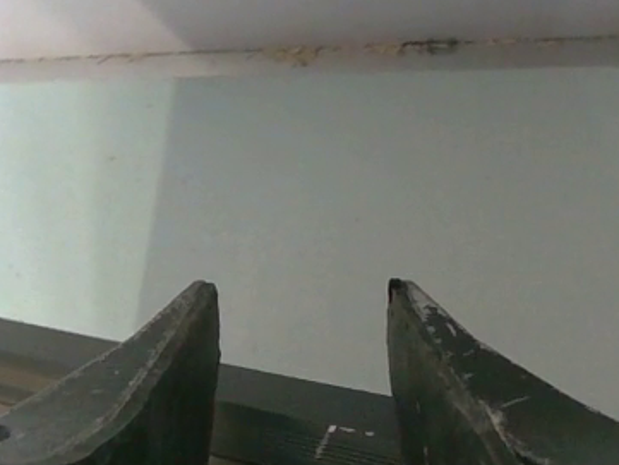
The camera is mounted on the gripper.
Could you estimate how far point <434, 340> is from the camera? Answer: Roughly 11 cm.
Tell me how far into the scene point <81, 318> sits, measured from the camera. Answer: Depth: 45 cm.
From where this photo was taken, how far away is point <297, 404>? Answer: Approximately 14 cm.
